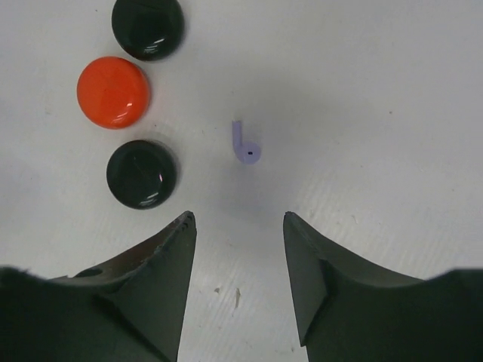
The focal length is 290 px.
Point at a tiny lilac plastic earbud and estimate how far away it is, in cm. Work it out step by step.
Position in the image: (247, 151)
Endpoints: (232, 131), (255, 161)
Apparent size = √((255 − 232)² + (161 − 131)²) = 38 px
Actual size ≈ 2.7 cm
Depth = focal length × actual size ÷ apparent size = 290 × 2.7 ÷ 38 = 20.6 cm
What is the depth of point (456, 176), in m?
0.203
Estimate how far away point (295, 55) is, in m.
0.205
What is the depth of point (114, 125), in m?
0.201
